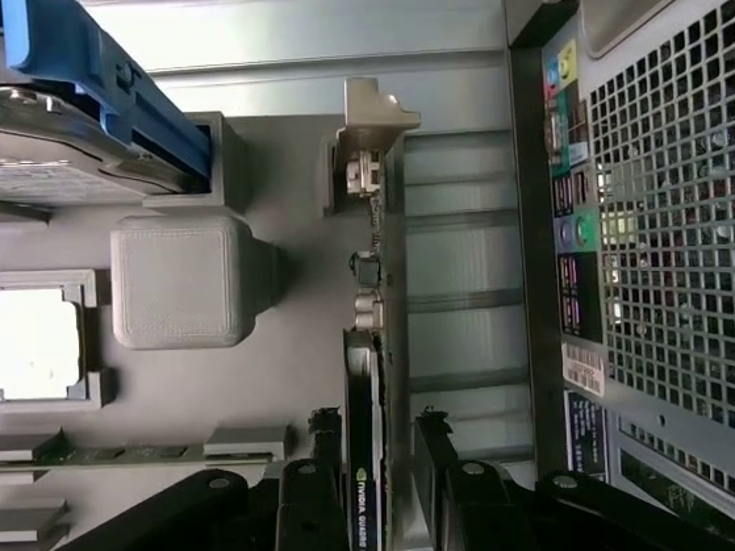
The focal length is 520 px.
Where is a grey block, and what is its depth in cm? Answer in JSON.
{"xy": [254, 441], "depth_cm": 23.5}
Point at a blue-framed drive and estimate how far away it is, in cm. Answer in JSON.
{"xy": [55, 41], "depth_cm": 9.4}
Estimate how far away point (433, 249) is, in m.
0.256
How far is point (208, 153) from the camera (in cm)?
20.9
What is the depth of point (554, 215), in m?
0.239
